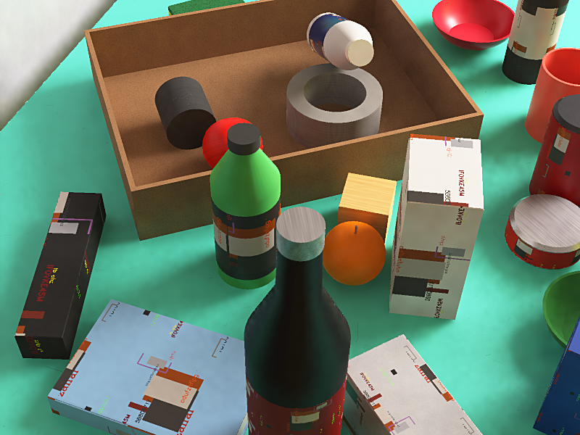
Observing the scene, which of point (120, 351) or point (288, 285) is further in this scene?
point (120, 351)

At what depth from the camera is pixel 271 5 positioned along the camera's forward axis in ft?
3.602

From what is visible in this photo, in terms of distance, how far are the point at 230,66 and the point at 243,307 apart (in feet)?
1.313

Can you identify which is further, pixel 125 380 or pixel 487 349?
pixel 487 349

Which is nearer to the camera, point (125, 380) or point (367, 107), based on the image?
point (125, 380)

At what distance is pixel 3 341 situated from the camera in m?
0.809

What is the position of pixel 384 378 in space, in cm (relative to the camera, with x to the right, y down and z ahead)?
(7.9, 13.4, 69.3)

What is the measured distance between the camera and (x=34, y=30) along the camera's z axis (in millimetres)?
1134

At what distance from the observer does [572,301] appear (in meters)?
0.838

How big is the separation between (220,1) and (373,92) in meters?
0.303

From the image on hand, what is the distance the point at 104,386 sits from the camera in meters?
0.745

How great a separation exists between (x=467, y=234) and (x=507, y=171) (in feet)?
0.883

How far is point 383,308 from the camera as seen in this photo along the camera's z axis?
842 millimetres

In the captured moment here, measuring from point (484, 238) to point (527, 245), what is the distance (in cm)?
5.6

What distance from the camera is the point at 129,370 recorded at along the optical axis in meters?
0.756

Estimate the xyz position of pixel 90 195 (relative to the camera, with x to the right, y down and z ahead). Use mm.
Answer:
(-214, -24, 896)

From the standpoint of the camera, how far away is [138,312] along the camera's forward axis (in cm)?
80.1
